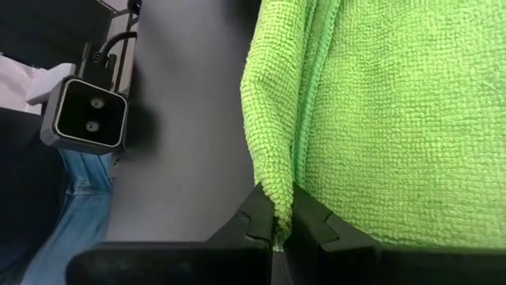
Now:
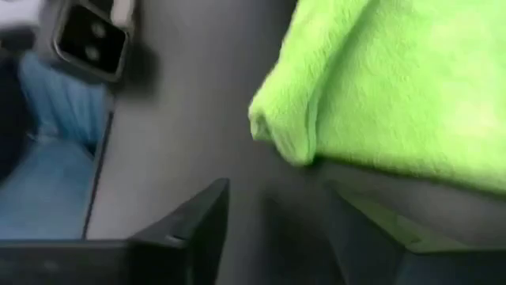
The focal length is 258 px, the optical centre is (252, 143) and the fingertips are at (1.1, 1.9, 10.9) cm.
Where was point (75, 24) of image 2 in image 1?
[74, 104]
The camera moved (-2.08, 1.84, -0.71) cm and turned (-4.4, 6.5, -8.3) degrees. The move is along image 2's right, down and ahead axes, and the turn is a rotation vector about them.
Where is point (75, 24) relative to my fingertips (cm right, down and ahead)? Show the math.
Same point in image 1: (74, 104)
Lens distortion: small
Corrected for the turn = (74, 104) rotated by (4.4, -6.5, 8.3) degrees = (33, 48)
Shift in x = 33 - 75 = -42 px
Pixels from centre = 33 - 252 = -219 px
Depth = (focal length * move right - pixels from centre * move ahead) / shift = (258 * (-2.08) - (-219) * (-0.71)) / (-42) = (-536.64 - 155.49) / (-42) = -692.13 / (-42) = 16.5 cm
Right of the camera = (x - centre x) * depth / focal length = (75 - 252) * 16.5 / 258 = -11.3 cm
Down from the camera = (y - centre y) * depth / focal length = (24 - 143) * 16.5 / 258 = -7.6 cm
Offset = (right, down, depth) - fingertips = (-11.3, -7.6, 16.5) - (1.1, 1.9, 10.9) = (-12.4, -9.5, 5.6) cm
Would the fingertips close on that exact spot? no
